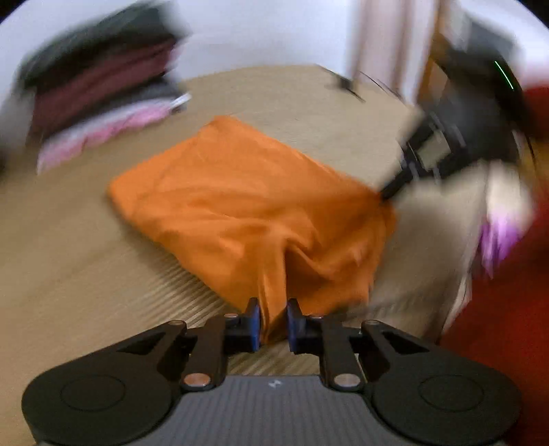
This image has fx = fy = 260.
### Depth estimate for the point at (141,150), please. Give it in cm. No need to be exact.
Approximately 38 cm

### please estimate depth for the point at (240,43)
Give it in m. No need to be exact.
Approximately 0.69 m

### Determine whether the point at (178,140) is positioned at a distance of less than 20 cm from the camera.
No

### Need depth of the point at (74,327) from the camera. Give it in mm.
Approximately 185 mm

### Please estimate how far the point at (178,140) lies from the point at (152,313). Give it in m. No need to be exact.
Approximately 0.32 m

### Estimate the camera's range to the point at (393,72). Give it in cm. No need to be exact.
Approximately 134 cm

